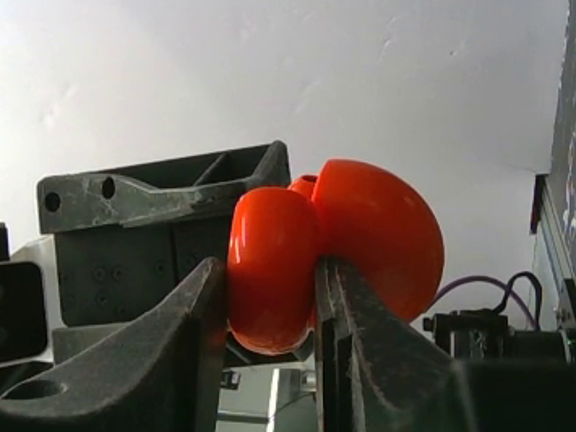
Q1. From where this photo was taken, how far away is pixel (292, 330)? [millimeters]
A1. 137 mm.

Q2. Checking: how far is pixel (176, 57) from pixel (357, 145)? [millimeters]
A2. 274 mm.

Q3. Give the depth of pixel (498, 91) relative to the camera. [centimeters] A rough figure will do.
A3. 79 cm.

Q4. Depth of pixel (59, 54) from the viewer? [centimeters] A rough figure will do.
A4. 89 cm.

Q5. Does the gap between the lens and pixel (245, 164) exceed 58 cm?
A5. No.

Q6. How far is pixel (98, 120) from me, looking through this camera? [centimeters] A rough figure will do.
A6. 94 cm.

